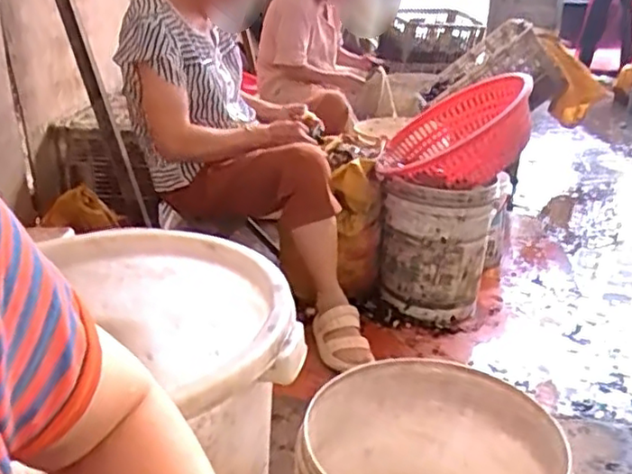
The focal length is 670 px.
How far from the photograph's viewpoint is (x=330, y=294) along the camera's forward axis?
63.27 inches

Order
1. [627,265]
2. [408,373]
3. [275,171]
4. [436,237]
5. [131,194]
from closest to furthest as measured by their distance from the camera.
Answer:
1. [408,373]
2. [275,171]
3. [436,237]
4. [131,194]
5. [627,265]

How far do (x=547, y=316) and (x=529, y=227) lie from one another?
713 millimetres

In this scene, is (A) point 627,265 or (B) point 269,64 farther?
(B) point 269,64

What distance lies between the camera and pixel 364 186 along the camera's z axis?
1.734 m

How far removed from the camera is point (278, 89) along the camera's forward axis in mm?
2763

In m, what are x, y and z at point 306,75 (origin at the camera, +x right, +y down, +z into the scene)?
(-0.037, -0.670, 2.768)

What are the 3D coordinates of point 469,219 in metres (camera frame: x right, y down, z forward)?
(0.377, -0.043, 1.649)

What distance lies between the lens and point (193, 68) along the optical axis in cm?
160.6

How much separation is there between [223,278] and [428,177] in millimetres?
800

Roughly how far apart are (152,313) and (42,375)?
705 mm

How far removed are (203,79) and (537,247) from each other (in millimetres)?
1241

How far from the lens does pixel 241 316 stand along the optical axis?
955mm

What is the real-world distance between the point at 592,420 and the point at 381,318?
1.883ft

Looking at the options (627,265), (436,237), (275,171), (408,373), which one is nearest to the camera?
(408,373)

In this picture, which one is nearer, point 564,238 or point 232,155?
point 232,155

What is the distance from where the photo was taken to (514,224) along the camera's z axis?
2.446 metres

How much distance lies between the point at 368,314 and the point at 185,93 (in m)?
0.726

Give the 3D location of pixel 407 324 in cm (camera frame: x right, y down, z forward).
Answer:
(24.3, 23.3, 177.2)

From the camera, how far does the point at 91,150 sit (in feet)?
6.449

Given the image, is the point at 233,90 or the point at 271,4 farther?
the point at 271,4

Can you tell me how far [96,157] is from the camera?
1.959 metres

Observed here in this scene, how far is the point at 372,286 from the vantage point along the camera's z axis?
1.829 metres
